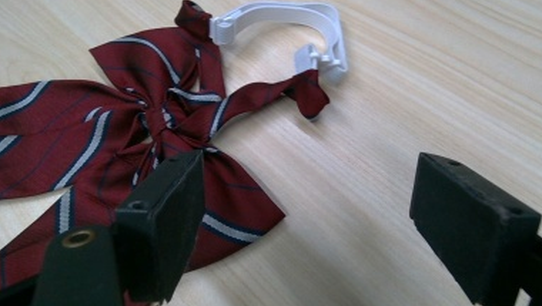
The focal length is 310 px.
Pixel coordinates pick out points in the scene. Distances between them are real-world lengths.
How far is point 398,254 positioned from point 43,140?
0.554ft

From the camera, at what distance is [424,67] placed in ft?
0.51

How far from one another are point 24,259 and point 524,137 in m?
0.21

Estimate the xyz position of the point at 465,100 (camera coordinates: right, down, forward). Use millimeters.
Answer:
(93, -25, 145)

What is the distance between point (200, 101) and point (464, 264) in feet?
0.39

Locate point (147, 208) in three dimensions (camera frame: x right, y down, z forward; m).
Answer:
(-0.025, 0.011, 0.063)

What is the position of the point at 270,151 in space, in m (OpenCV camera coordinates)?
(0.000, -0.001, 0.144)

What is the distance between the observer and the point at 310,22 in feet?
0.56

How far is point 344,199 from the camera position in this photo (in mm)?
132

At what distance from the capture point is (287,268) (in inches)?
4.85

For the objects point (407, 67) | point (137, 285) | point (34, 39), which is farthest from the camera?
point (34, 39)

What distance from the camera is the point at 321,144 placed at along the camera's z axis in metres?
0.14

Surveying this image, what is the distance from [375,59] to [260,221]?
102 mm

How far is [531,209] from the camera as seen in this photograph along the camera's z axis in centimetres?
6.1

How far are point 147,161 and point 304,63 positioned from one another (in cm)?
8.7

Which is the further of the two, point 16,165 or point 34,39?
point 34,39

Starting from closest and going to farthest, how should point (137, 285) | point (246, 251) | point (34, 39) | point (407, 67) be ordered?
1. point (137, 285)
2. point (246, 251)
3. point (407, 67)
4. point (34, 39)

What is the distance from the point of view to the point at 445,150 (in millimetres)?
137

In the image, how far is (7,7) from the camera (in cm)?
19.8

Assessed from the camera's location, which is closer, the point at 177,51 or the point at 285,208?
the point at 285,208

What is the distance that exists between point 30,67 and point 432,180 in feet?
0.69

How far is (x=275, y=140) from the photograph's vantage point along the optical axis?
14.5cm

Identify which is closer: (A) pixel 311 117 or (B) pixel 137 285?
(B) pixel 137 285
